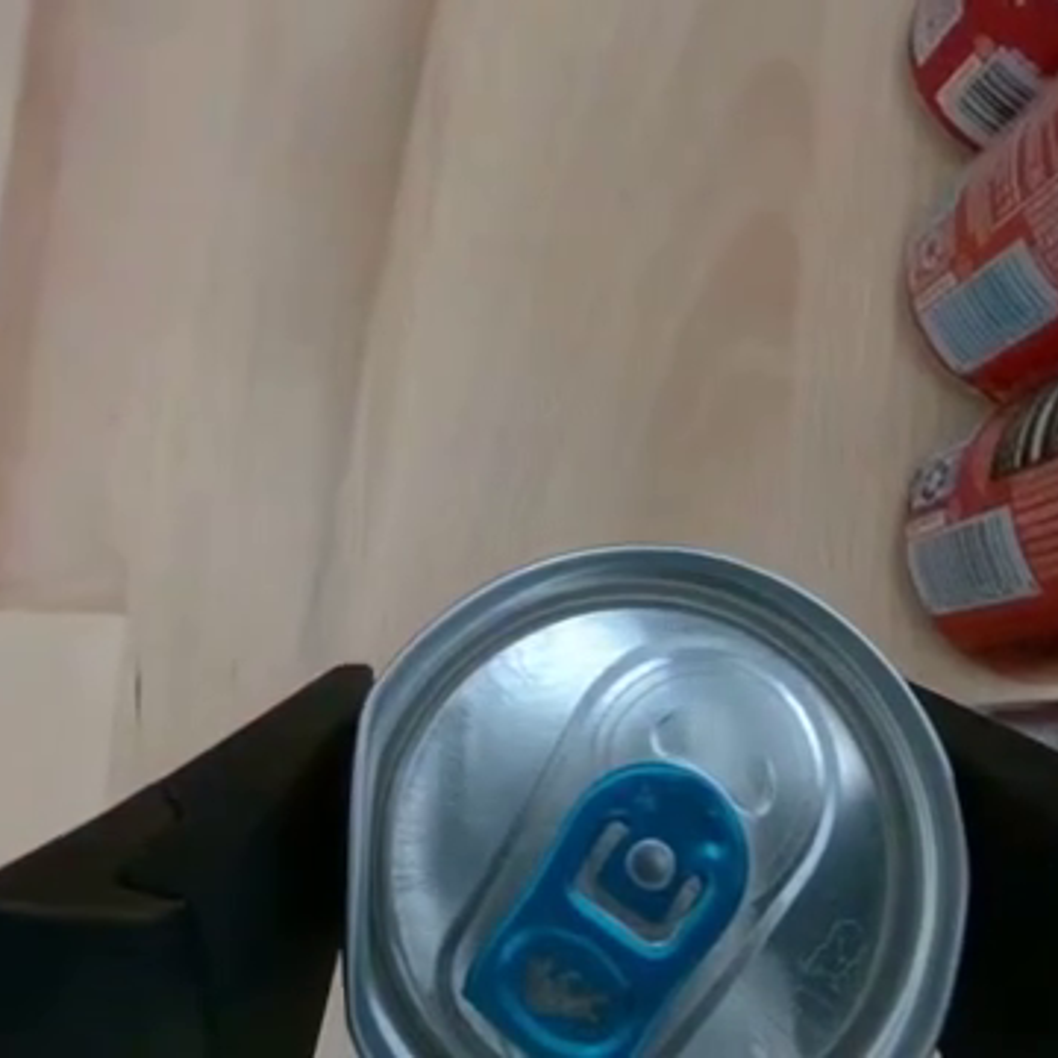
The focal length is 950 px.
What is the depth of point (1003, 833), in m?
0.073
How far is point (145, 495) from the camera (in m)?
0.252
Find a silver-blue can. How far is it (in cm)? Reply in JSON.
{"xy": [659, 868], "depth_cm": 7.7}
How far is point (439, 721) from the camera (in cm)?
8.3
